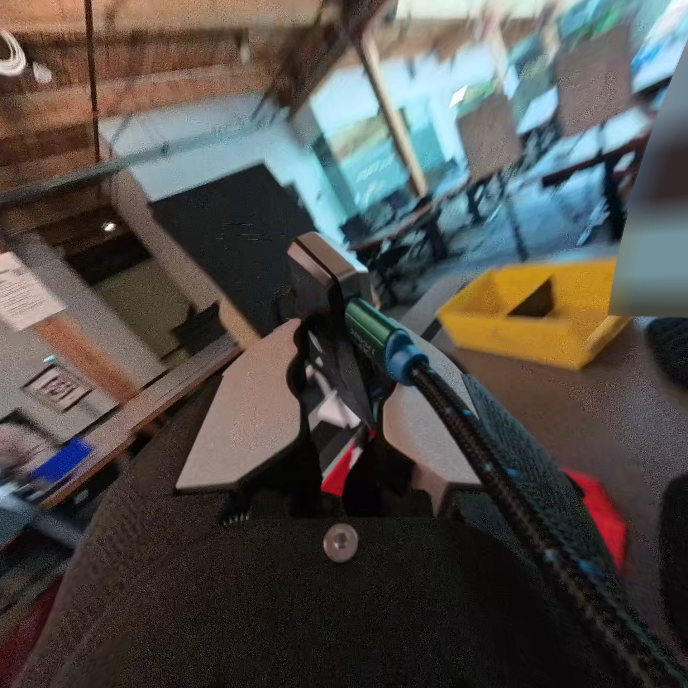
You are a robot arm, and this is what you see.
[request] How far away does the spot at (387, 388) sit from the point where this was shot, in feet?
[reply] 0.3ft
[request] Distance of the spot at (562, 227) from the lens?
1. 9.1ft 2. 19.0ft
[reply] 1
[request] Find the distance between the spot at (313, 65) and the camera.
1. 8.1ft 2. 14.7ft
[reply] 2
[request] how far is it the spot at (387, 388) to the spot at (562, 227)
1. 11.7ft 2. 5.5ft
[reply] 1
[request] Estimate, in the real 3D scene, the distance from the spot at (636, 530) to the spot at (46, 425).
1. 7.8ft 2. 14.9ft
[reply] 2
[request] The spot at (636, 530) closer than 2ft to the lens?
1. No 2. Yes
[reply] 2
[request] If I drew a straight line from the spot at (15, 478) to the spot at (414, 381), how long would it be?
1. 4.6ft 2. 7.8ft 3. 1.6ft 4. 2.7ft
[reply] 2
